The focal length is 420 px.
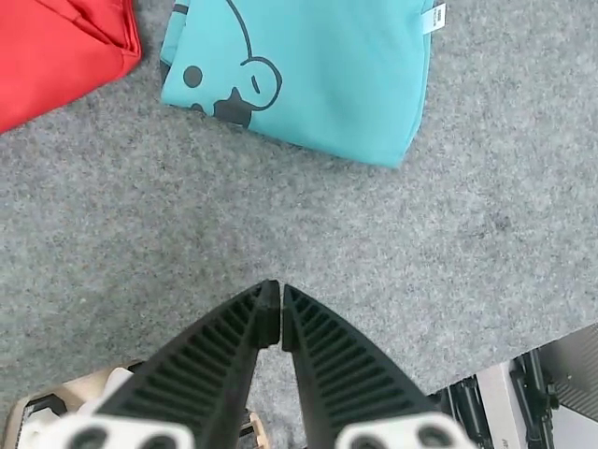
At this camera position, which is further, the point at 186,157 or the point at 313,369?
the point at 186,157

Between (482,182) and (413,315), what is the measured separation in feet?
0.347

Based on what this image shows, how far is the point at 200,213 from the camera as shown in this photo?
253mm

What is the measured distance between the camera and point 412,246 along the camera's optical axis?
0.289m

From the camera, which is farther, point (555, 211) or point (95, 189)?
point (555, 211)

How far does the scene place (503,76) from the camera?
0.300 metres

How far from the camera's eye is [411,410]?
8.2cm

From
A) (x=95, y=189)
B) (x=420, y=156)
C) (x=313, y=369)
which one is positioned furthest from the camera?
(x=420, y=156)

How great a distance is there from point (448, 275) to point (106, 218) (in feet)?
0.738

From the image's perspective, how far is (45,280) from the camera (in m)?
0.234

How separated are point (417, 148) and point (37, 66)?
230mm

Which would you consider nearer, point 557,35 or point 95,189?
point 95,189

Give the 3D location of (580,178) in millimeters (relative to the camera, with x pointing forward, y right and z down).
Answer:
(321, 215, -32)

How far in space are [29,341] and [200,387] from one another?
0.194 metres

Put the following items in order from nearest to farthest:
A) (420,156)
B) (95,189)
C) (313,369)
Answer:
(313,369), (95,189), (420,156)

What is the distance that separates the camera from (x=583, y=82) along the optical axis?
317 millimetres

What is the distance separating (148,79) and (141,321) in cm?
13.9

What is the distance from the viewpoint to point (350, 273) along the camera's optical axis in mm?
279

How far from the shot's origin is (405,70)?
0.247m

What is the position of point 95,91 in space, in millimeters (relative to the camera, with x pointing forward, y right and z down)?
(236, -111, -72)

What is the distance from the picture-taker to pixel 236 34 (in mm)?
228

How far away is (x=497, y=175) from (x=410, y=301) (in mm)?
110

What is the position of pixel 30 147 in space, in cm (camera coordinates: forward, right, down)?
(22.9, -14.3, -4.0)
